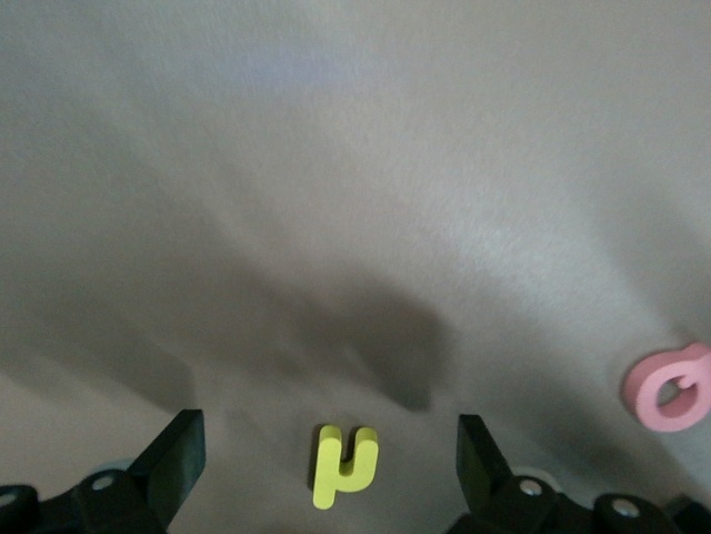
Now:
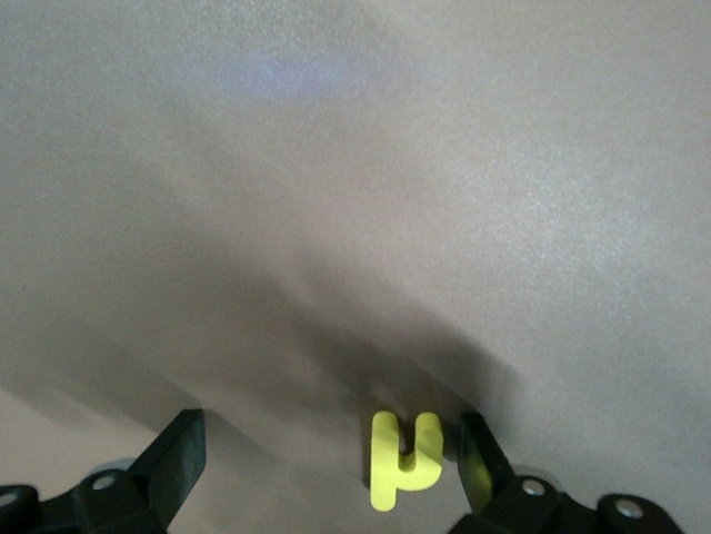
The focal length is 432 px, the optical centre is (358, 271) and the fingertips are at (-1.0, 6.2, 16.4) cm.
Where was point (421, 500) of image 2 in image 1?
[355, 500]
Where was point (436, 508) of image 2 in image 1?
[366, 508]
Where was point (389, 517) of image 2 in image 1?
[327, 514]
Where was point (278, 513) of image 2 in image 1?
[231, 507]
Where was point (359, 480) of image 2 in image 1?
[305, 480]
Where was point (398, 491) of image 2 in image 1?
[336, 492]
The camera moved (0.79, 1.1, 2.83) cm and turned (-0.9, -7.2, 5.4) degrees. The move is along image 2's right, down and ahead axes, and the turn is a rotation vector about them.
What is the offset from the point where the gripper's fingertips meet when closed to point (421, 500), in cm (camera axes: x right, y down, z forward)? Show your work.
Same point in image 1: (355, 500)
Lens distortion: small, but there's too little parallax to triangulate reliably
Estimated depth: about 15.0 cm
Right of the camera = (x - centre x) * depth / focal length = (421 - 358) * 15.0 / 432 = 2.2 cm
Down from the camera = (y - centre y) * depth / focal length = (500 - 271) * 15.0 / 432 = 8.0 cm
Offset = (right, down, depth) - fingertips = (2.2, 8.0, 15.0) - (-1.0, 6.2, 16.4) = (3.2, 1.8, -1.4) cm
Between the fingers? maybe
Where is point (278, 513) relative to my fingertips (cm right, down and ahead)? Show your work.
Same point in image 1: (231, 507)
Lens distortion: small
With the camera's turn undone = (231, 507) rotated by (0.9, 7.2, -5.4) degrees = (310, 501)
Shift in x = 310 - 278 = 32 px
Pixels from centre = 310 - 358 = -48 px
Depth = (focal length * move right - pixels from centre * move ahead) / shift = (432 * 0.79 - (-48) * 2.83) / 32 = (341.28 - (-135.84)) / 32 = 477.12 / 32 = 14.9 cm
Right of the camera = (x - centre x) * depth / focal length = (278 - 358) * 14.9 / 432 = -2.8 cm
Down from the camera = (y - centre y) * depth / focal length = (513 - 271) * 14.9 / 432 = 8.3 cm
Offset = (right, down, depth) - fingertips = (-2.8, 8.3, 14.9) - (-1.0, 6.2, 16.4) = (-1.8, 2.1, -1.5) cm
Between the fingers? no
